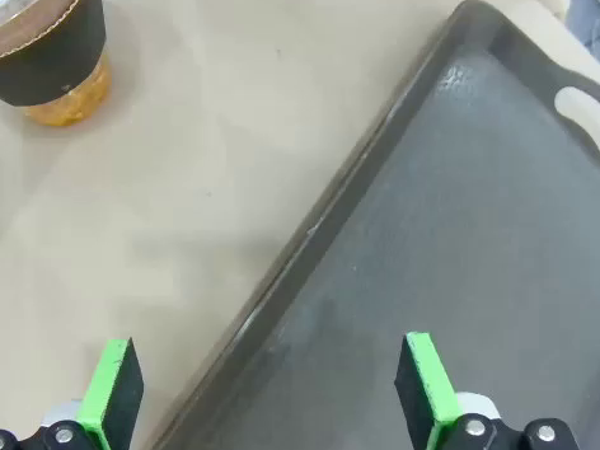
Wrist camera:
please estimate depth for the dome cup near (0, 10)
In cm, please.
Its depth is about 9.8 centimetres.

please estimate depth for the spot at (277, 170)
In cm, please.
Its depth is about 25.7 centimetres.

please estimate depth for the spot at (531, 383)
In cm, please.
Its depth is about 27.8 centimetres.

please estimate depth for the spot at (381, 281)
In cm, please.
Its depth is about 26.0 centimetres.

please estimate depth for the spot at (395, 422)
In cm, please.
Its depth is about 25.4 centimetres.

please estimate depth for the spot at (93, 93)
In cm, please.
Its depth is about 21.5 centimetres.

